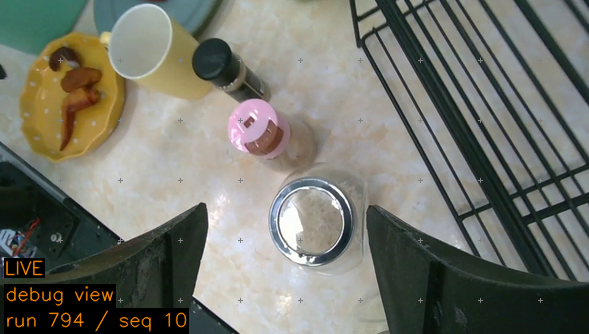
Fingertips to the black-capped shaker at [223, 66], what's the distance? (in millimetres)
roughly 176mm
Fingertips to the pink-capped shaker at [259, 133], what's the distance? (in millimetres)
approx 115mm
